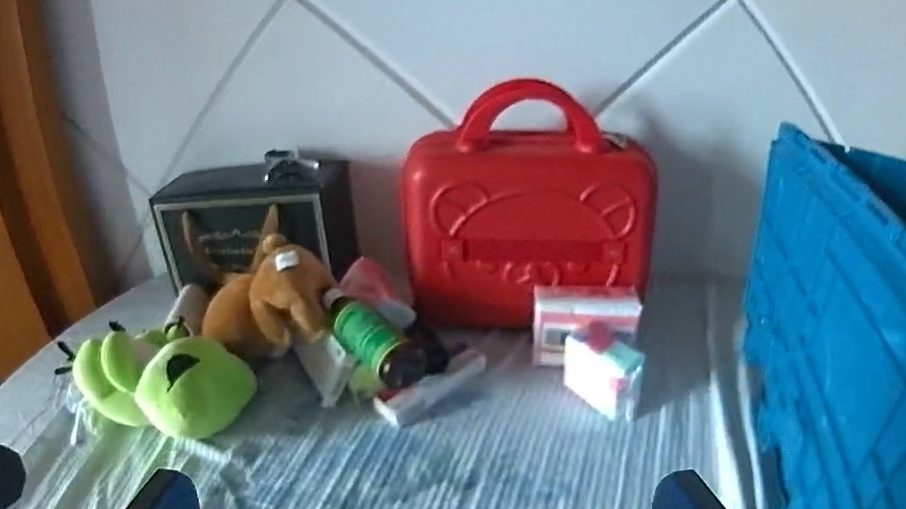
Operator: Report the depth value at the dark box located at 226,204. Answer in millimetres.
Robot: 654
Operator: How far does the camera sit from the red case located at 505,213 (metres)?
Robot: 0.554
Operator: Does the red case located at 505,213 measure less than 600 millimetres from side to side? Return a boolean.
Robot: true
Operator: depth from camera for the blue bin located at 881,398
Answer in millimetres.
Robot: 204
